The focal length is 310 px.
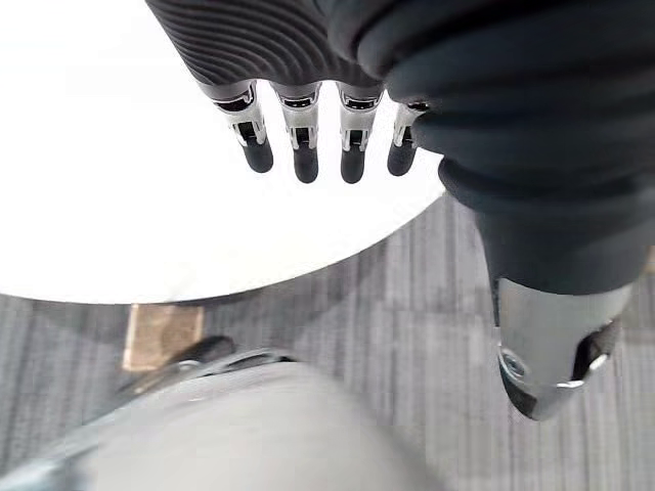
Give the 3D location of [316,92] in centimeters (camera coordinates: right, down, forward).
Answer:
(-0.8, -6.2, 11.9)

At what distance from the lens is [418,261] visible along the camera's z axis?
757 millimetres

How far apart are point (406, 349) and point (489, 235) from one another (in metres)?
0.685

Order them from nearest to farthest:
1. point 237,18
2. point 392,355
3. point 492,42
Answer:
point 492,42 < point 237,18 < point 392,355

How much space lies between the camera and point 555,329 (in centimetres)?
8.7

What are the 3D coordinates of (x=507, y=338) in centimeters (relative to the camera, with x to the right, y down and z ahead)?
(5.4, 2.6, 9.9)

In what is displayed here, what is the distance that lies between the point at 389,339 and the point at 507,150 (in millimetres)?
692

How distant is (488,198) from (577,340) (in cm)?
5.3

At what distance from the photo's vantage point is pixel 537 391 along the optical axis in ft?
0.351

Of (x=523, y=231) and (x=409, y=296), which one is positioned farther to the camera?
(x=409, y=296)

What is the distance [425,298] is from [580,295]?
0.692 metres

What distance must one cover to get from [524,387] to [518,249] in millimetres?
63

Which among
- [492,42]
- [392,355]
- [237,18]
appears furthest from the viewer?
[392,355]

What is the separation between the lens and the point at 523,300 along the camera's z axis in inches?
3.32

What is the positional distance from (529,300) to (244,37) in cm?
9.8

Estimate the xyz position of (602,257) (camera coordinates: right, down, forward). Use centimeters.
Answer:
(5.8, 0.1, 6.8)

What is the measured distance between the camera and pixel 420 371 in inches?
27.92

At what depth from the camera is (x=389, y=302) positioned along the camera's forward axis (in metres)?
0.728

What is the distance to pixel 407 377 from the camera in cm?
70.1

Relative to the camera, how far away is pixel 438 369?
718mm

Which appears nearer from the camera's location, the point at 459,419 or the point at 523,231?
the point at 523,231

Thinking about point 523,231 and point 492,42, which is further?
point 523,231

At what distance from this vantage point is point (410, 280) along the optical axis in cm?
74.7
